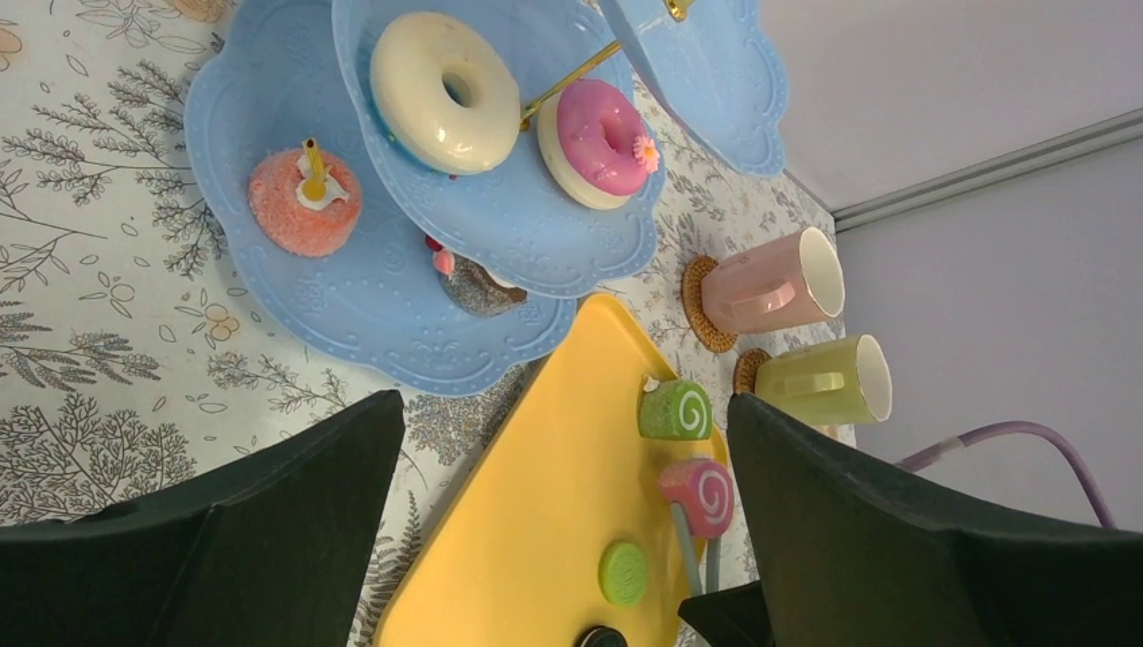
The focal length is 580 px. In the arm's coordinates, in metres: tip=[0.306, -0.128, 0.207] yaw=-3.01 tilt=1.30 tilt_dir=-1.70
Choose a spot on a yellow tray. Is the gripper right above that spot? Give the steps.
Yellow tray: at (561, 495)
Going straight down, the gripper lands at: (295, 458)
Offset right in the picture ≈ 0.178 m
Offset up in the picture ≈ -0.010 m
Picture right, in the arm's axes = (cos(yaw), sin(yaw)) = (cos(-3.01), sin(-3.01)) = (-0.991, -0.131)
Picture up, in the arm's axes = (-sin(yaw), cos(yaw)) = (0.131, -0.991)
Move = offset right · picture right + offset up · picture up = 0.178 · (-0.991, -0.131) + (-0.010) · (0.131, -0.991) = (-0.178, -0.013) m
New position = tip + move = (0.306, -0.128) + (-0.178, -0.013) = (0.128, -0.141) m
Distance to move = √((-0.178)² + (-0.013)²) = 0.178 m
Lined up (within 0.02 m)? 0.178 ≥ 0.02, so no
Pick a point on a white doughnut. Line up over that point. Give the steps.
White doughnut: at (458, 134)
Going straight down, the gripper lands at: (295, 458)
Offset right in the picture ≈ -0.002 m
Offset up in the picture ≈ 0.114 m
Picture right, in the arm's axes = (cos(yaw), sin(yaw)) = (cos(-3.01), sin(-3.01)) = (-0.991, -0.131)
Picture up, in the arm's axes = (-sin(yaw), cos(yaw)) = (0.131, -0.991)
Move = offset right · picture right + offset up · picture up = -0.002 · (-0.991, -0.131) + 0.114 · (0.131, -0.991) = (0.017, -0.113) m
New position = tip + move = (0.306, -0.128) + (0.017, -0.113) = (0.323, -0.241) m
Distance to move = √(0.017² + (-0.113)²) = 0.114 m
Lined up before moving (within 0.02 m)? 0.114 ≥ 0.02, so no
